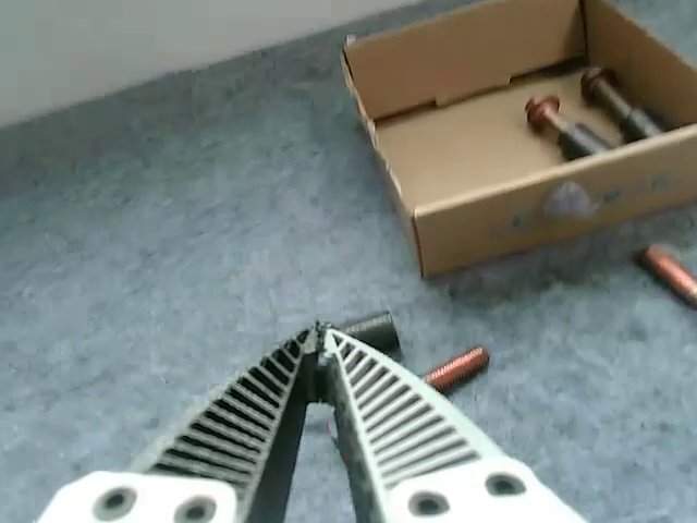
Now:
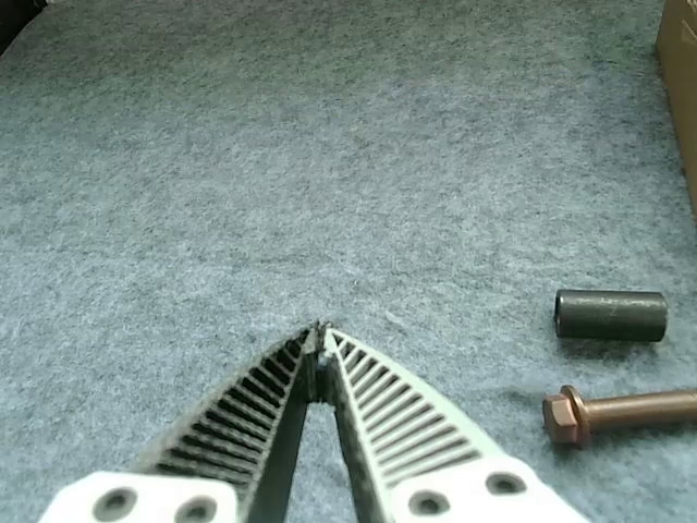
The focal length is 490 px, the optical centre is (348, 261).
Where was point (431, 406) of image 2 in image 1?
on the gripper
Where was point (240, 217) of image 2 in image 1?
[42, 355]
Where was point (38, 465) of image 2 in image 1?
out of view
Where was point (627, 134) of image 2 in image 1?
[352, 190]
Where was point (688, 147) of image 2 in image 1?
[389, 191]
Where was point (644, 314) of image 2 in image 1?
[378, 327]
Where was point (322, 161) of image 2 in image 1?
[113, 278]
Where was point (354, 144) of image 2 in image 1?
[140, 255]
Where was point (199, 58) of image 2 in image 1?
out of view
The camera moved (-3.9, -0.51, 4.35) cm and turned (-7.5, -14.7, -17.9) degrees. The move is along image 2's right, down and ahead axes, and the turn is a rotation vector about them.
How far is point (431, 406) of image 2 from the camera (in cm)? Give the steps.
Same point in image 1: it moves with the camera, so can't triangulate
Depth ≈ 9.7 cm
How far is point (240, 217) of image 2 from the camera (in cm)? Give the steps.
Same point in image 1: (42, 355)
Lens distortion: small
With the camera's turn undone = (42, 355) rotated by (7.5, 14.7, 17.9) degrees = (192, 215)
Shift in x = 192 − 240 = -48 px
Pixels from centre = 192 − 348 = -156 px
Depth = (focal length × move right − pixels from centre × move ahead) / shift = (490 × (-3.9) − (-156) × 4.35) / (-48) = (-1911 − (-678.6)) / (-48) = -1232.4 / (-48) = 25.7 cm
